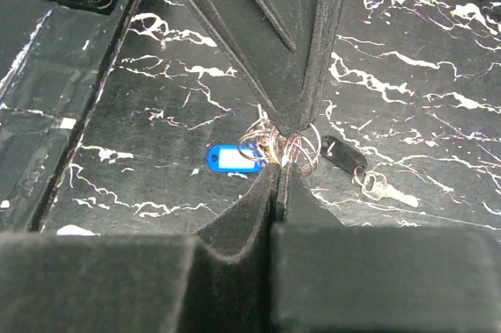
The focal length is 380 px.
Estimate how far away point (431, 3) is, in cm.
44.3
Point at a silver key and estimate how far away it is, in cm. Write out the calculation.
Position in the image: (379, 190)
Edges: (363, 182), (417, 200)
Size in pixels = √((417 − 363)² + (200 − 182)²) = 57 px
Physical size ≈ 5.1 cm
Depth = focal length × physical size ÷ size in pixels = 380 × 5.1 ÷ 57 = 34.0 cm
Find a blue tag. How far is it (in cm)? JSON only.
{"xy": [226, 161], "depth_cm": 31.5}
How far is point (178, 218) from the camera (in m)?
0.300
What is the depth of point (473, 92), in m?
0.401
